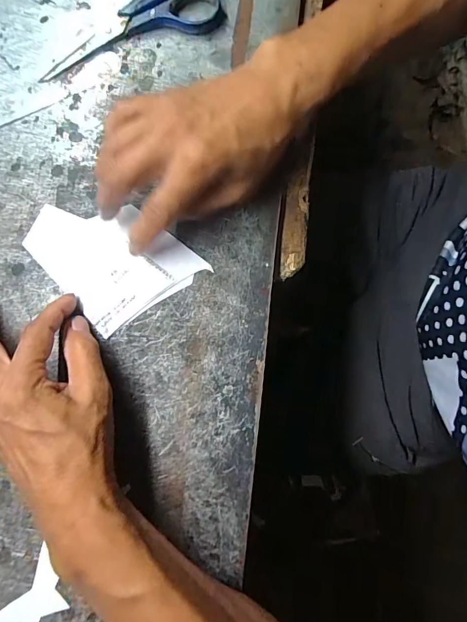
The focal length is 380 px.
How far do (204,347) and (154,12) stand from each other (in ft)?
0.94

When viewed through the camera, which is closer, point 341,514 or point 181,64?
point 181,64

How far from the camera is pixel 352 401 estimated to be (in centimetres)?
50.8

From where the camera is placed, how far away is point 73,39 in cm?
30.7

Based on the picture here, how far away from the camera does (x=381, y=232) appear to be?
0.48m

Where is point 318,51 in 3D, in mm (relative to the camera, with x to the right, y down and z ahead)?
(55, -171, 228)

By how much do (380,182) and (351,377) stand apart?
254mm

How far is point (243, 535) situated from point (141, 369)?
0.13m

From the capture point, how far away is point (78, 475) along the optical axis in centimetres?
22.5

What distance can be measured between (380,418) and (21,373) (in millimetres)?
413

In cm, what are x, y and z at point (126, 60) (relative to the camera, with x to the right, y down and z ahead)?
(-9.5, -22.2, 30.5)

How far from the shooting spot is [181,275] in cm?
29.0

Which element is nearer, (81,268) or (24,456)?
(24,456)

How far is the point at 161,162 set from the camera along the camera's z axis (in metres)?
0.23

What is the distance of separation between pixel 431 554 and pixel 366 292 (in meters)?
0.97

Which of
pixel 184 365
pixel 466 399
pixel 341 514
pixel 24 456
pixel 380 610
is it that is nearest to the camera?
pixel 24 456

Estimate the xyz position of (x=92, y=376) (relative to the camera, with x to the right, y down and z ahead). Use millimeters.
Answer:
(-91, 38, 250)

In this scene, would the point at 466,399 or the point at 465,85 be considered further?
the point at 465,85

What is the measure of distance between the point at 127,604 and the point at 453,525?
1231mm

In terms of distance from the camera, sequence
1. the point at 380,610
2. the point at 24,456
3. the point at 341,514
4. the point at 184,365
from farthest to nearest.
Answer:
the point at 341,514, the point at 380,610, the point at 184,365, the point at 24,456

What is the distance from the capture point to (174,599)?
0.726 ft

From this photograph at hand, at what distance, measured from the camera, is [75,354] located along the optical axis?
25.9 centimetres

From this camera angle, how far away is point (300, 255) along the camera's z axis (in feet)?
0.96
